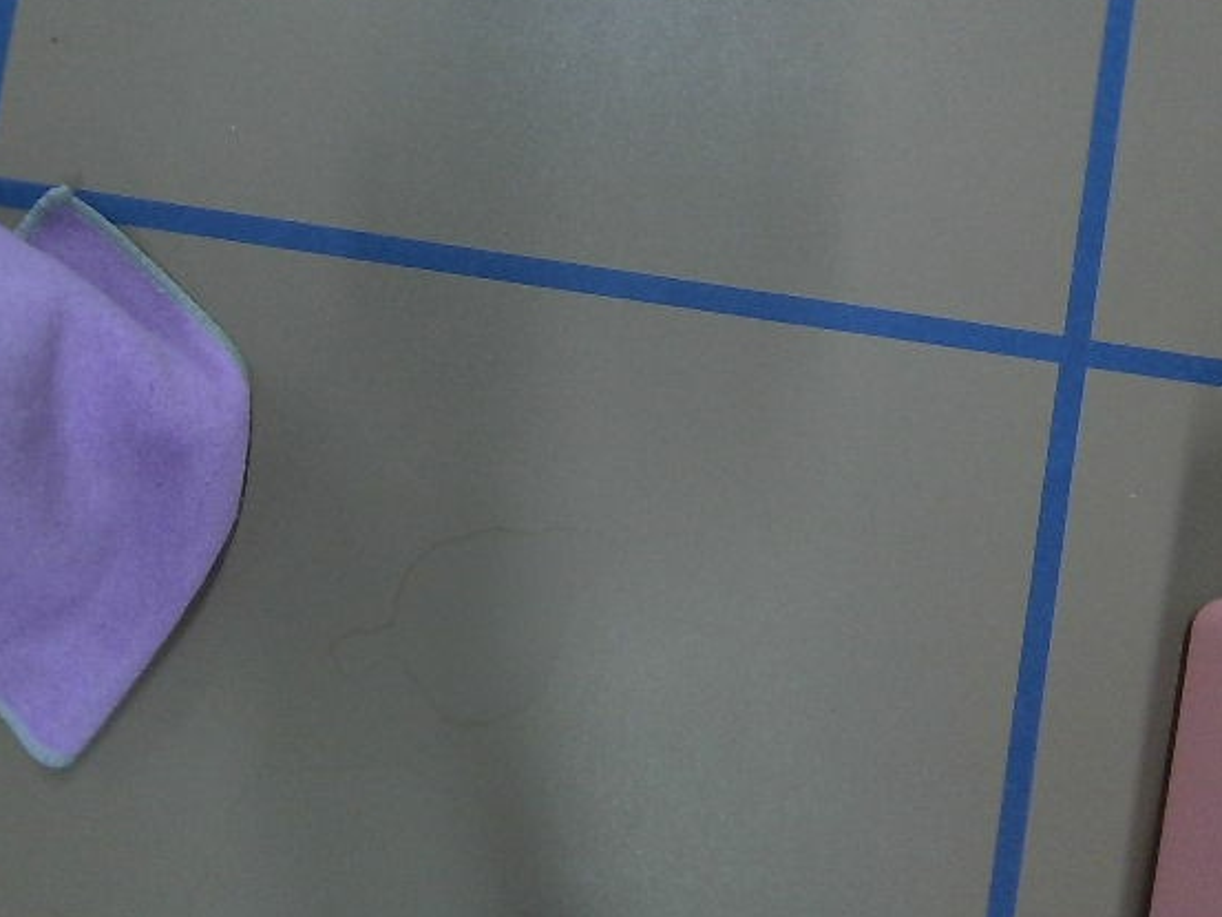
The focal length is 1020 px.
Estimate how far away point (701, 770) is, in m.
0.362
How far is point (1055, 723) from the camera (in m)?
0.365
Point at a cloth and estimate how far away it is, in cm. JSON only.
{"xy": [71, 401], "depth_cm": 31.5}
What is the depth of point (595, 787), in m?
0.361
